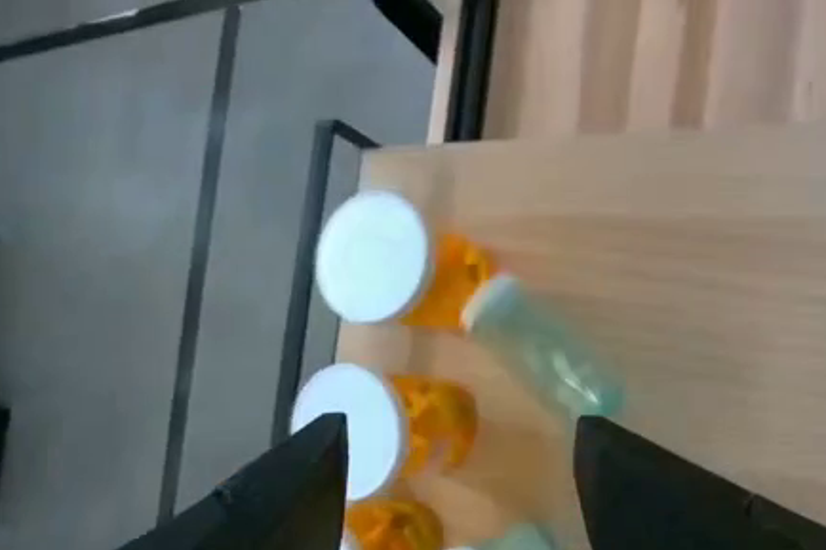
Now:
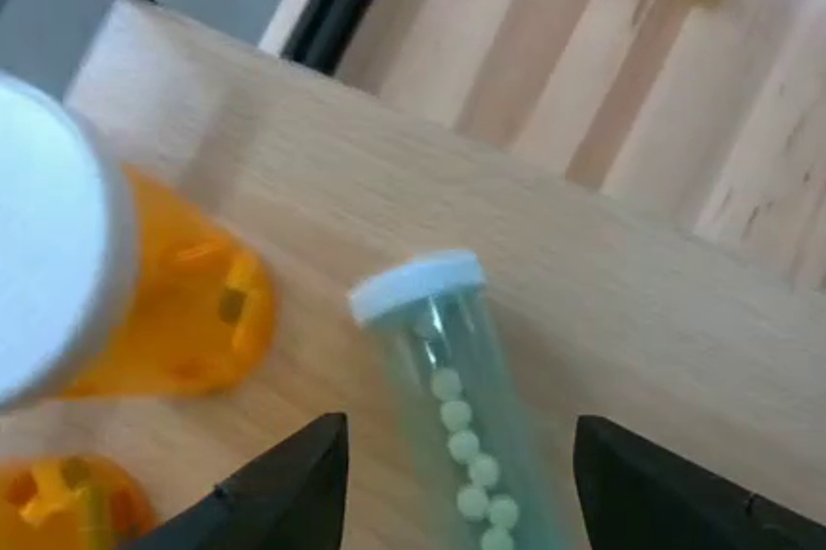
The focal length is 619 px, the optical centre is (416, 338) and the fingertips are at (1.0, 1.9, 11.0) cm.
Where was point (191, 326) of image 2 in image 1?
[457, 286]
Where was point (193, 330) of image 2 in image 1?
[458, 288]
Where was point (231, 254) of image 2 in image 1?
[464, 248]
